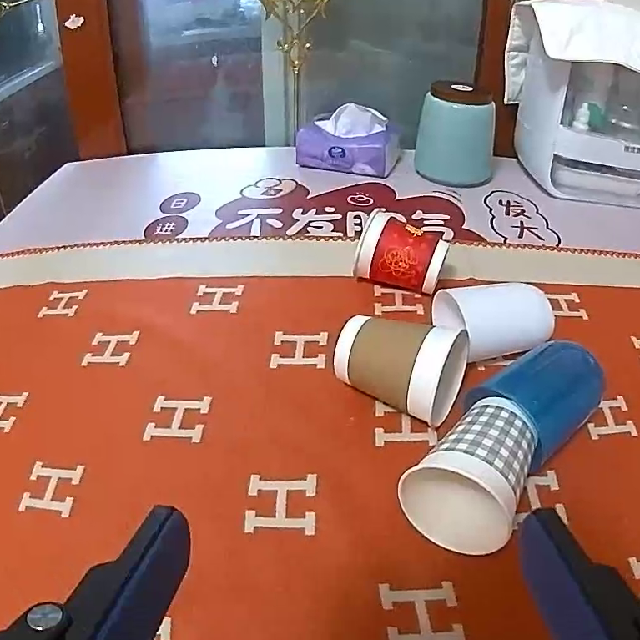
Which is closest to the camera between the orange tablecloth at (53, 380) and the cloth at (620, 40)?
The orange tablecloth.

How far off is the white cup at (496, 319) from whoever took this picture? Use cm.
40.1 centimetres.

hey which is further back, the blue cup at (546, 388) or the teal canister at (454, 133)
The teal canister.

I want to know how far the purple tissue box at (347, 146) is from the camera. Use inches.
26.5 inches.

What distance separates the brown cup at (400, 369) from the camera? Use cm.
35.5 centimetres.

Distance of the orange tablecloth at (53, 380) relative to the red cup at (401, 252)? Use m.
0.339 metres.

